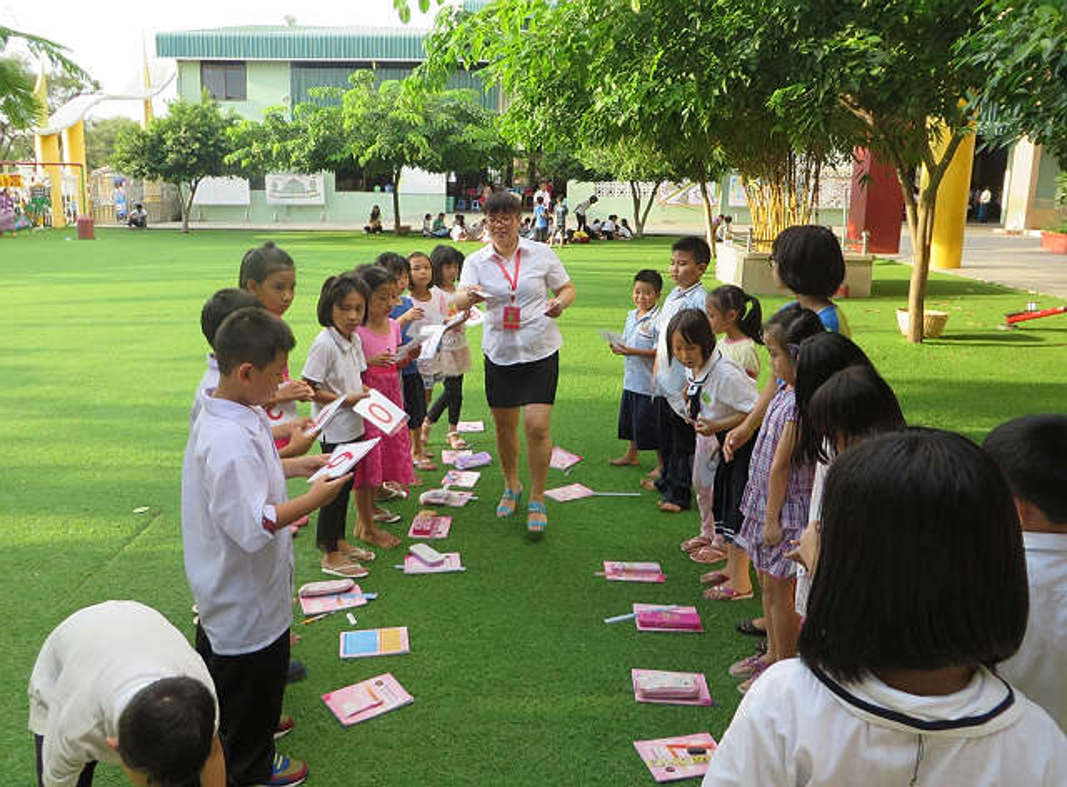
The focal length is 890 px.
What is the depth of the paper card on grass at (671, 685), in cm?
335.7
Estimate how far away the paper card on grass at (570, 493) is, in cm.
560.9
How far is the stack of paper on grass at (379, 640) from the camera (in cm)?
375.8
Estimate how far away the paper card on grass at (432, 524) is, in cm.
502.3
